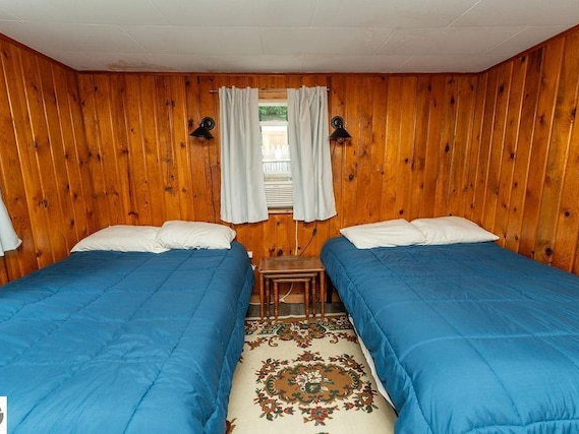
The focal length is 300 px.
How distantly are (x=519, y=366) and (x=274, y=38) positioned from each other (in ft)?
6.79

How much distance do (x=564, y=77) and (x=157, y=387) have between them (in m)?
2.79

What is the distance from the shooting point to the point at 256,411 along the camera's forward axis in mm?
1615

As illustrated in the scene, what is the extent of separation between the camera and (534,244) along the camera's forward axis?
216cm

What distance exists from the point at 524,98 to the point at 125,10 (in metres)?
2.71

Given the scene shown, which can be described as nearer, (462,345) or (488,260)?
(462,345)

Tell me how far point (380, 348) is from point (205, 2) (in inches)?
75.1

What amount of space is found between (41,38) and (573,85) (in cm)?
335

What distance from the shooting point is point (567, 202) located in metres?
1.92

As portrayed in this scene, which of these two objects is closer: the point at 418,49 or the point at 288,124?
the point at 418,49

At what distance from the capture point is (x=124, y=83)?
259cm

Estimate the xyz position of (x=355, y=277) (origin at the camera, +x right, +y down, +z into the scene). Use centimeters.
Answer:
(44, 40, 197)

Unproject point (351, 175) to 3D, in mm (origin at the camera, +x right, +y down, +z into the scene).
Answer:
(589, -396, 2821)

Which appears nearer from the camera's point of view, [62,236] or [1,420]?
[1,420]

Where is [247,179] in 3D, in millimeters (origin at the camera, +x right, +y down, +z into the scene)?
(-374, -339, 2682)

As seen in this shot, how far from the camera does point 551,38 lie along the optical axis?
1948mm

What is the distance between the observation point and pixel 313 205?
275 cm

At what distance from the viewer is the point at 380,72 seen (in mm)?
2634

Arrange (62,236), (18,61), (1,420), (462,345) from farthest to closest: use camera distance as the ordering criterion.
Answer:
(62,236), (18,61), (462,345), (1,420)

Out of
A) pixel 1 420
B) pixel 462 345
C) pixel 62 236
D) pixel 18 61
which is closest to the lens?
pixel 1 420

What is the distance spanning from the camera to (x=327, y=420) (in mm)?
1552

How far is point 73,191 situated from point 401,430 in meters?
2.80

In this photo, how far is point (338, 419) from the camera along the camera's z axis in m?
1.56
